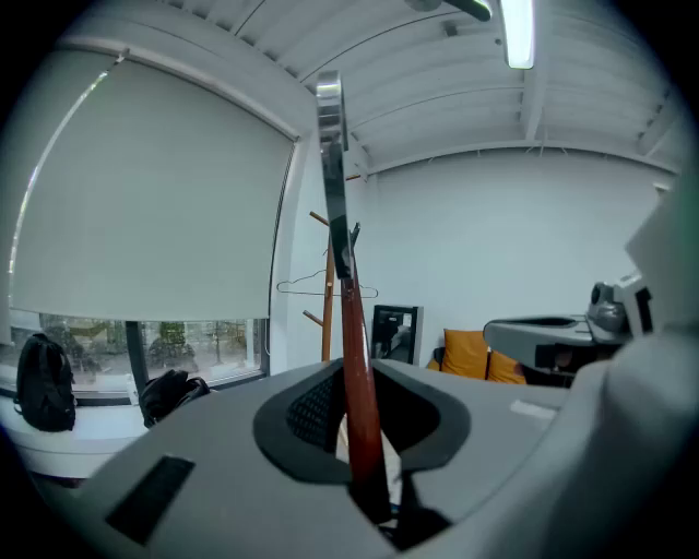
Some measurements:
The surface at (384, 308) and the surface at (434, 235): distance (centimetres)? 94.7 centimetres
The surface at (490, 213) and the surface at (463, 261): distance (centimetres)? 58.5 centimetres
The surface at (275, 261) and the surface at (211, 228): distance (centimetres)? 52.0 centimetres
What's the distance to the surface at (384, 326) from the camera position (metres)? 1.409 metres
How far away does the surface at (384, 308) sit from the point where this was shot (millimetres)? 1434 millimetres
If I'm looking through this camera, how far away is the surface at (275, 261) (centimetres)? 122.3 centimetres
